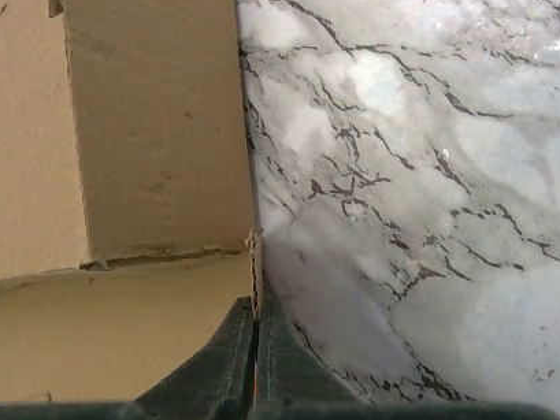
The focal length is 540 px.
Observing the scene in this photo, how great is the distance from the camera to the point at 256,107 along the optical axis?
0.18m

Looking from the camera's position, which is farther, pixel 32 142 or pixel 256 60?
pixel 256 60

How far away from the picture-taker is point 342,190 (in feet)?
0.52

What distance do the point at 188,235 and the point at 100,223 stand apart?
27 mm

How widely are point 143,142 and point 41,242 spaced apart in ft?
0.12

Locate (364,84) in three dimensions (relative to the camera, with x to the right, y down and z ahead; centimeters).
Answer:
(2.4, -3.6, 15.4)

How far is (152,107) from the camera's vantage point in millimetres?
145

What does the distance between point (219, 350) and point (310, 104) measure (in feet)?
0.29

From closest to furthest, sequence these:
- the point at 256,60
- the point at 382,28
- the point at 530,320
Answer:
the point at 530,320, the point at 382,28, the point at 256,60

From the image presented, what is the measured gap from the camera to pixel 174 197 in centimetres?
14.6

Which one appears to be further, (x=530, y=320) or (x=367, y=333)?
(x=367, y=333)

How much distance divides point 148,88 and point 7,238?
0.06 metres

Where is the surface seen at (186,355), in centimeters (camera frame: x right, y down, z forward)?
(-3.4, 5.3, 19.3)

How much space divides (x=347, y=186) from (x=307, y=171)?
0.049ft

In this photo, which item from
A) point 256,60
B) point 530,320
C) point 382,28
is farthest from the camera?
point 256,60

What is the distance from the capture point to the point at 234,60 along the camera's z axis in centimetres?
17.4

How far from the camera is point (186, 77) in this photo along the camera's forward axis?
0.513 ft

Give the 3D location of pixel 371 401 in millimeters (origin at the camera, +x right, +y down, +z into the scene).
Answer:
(27, 56, 153)

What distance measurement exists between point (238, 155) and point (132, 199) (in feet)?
0.14

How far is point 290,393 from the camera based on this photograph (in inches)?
3.16

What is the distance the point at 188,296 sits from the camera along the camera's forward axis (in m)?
0.19

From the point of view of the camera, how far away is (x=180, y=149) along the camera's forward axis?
150mm
